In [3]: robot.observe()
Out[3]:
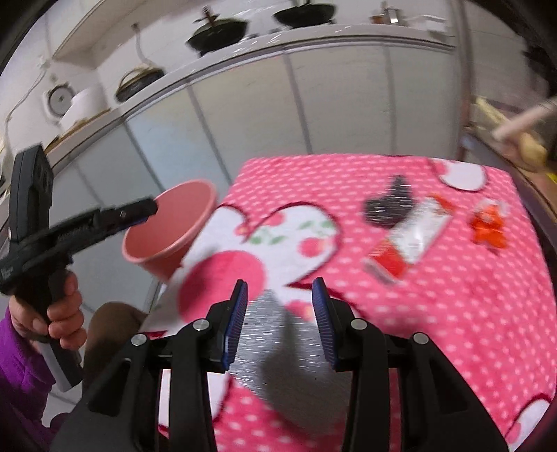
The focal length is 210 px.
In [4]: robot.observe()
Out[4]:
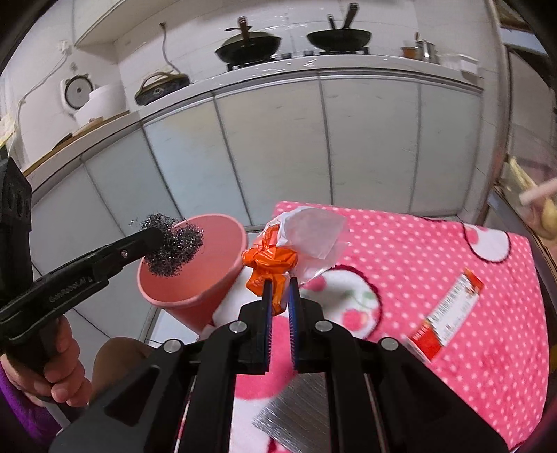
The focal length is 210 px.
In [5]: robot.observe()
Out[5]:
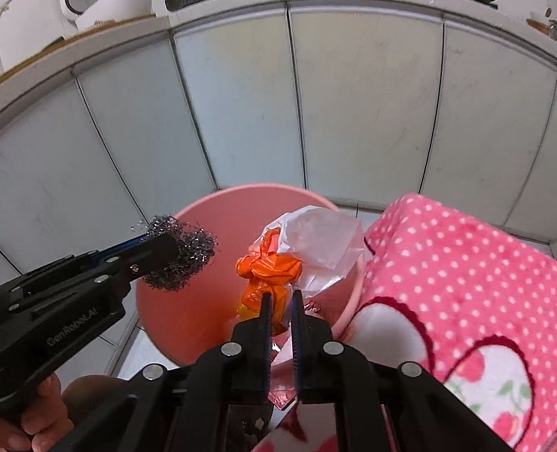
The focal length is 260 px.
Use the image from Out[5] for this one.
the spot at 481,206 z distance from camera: 0.675 metres.
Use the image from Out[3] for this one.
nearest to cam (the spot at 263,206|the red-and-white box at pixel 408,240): The red-and-white box at pixel 408,240.
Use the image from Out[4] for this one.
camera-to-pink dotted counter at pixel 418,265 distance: 0.250 metres.
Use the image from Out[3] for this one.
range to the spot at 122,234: 0.708 metres.
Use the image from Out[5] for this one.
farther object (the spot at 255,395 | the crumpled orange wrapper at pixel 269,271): The crumpled orange wrapper at pixel 269,271.
